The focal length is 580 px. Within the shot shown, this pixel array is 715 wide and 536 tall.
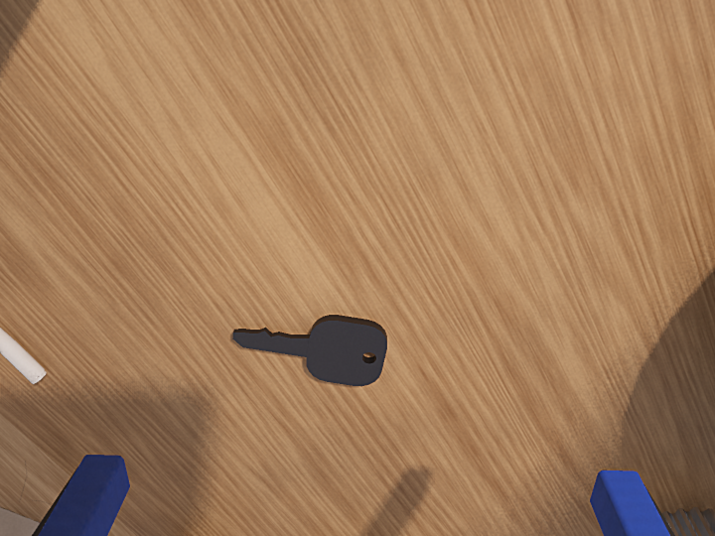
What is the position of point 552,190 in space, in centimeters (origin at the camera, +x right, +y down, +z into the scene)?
(4.7, -1.9, 14.0)

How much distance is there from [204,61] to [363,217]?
52mm

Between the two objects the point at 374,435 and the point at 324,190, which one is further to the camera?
the point at 374,435

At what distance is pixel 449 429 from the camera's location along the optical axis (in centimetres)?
17.9

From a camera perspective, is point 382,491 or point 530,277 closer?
point 530,277

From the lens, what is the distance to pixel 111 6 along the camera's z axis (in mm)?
124

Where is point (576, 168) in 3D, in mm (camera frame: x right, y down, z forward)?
(52, -24, 137)

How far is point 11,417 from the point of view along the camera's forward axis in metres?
0.184

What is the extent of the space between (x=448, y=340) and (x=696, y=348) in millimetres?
69

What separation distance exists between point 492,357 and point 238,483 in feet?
0.315

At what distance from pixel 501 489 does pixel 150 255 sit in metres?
0.133

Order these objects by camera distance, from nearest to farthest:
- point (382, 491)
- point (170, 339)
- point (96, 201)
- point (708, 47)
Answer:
point (708, 47) < point (96, 201) < point (170, 339) < point (382, 491)

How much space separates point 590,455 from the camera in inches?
7.17

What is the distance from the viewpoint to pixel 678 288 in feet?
0.497

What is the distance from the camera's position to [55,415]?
183mm

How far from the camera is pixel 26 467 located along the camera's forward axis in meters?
0.196

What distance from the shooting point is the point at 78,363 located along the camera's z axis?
0.565ft
